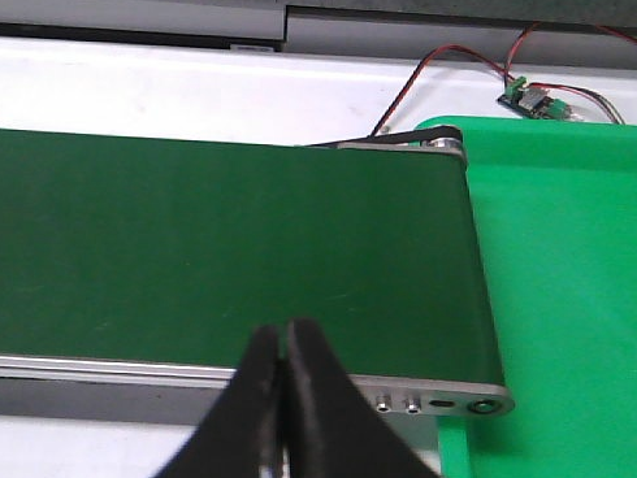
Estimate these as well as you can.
measured depth of point (417, 231): 35.5 centimetres
measured depth of point (620, 212): 46.2 centimetres
measured depth of point (122, 91): 50.1 centimetres
measured depth of point (159, 48): 53.8 centimetres
measured depth of point (432, 203): 36.7 centimetres
measured depth of point (14, 73): 50.2 centimetres
